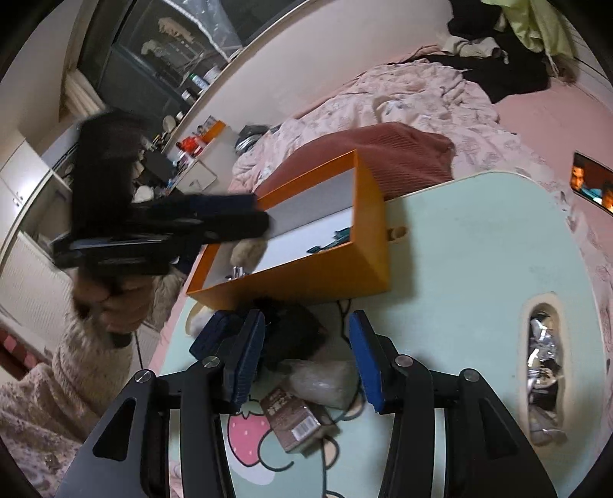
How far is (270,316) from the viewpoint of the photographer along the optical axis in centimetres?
20.4

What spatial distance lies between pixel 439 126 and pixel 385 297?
1.275 feet

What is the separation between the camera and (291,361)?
0.564ft

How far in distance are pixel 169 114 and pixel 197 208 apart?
2.013 metres

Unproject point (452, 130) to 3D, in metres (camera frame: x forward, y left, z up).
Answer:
(0.337, -0.279, 0.242)

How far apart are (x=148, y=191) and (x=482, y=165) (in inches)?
83.15

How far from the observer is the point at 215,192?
54.51 inches

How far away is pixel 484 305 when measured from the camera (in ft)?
0.400

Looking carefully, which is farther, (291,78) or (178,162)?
(178,162)

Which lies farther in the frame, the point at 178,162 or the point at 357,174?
the point at 178,162

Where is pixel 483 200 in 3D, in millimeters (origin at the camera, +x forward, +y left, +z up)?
(160, -157, 50)

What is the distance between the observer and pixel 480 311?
122 mm

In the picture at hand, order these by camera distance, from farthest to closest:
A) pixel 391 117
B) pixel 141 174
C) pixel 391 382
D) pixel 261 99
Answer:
pixel 141 174, pixel 261 99, pixel 391 117, pixel 391 382

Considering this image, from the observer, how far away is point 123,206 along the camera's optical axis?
4.52 inches

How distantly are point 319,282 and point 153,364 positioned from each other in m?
0.927

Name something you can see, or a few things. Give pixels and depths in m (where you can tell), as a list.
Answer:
- mint table (479, 268): 0.137 m
- blue tin (209, 337): 0.205 m
- black pouch (295, 337): 0.179 m
- clear plastic bag (326, 383)
- box (326, 272): 0.170 m
- brown packet (293, 421): 0.139 m

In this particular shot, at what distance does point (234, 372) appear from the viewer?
0.069 meters

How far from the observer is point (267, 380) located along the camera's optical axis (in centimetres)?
20.2
